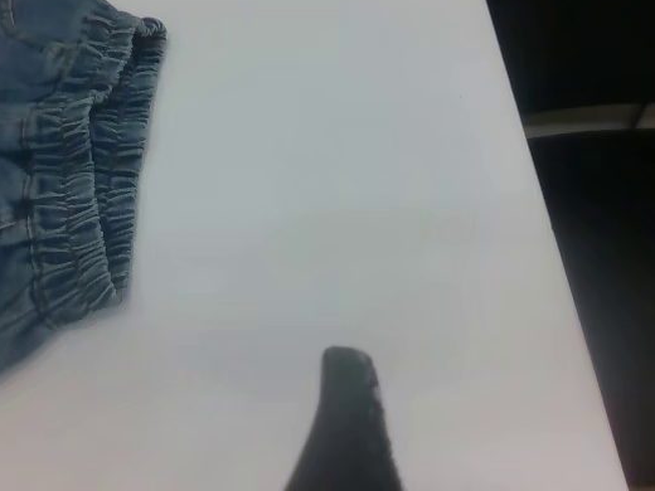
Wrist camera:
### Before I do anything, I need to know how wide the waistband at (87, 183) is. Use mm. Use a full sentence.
The span of the waistband at (87, 183) from edge to edge is 66 millimetres.

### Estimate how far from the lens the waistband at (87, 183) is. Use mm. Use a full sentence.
The range from the camera to the waistband at (87, 183) is 464 millimetres.

